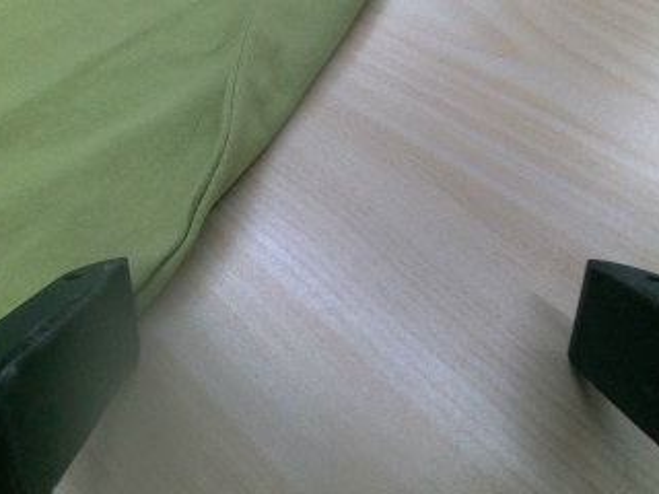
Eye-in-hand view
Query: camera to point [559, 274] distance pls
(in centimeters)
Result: 10.7
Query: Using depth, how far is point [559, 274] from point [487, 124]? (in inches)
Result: 1.8
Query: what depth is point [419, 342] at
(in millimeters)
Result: 99
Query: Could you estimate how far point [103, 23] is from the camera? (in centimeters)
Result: 13.9
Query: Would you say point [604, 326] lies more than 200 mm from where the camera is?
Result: Nope.
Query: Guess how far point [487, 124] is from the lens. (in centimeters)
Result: 12.7
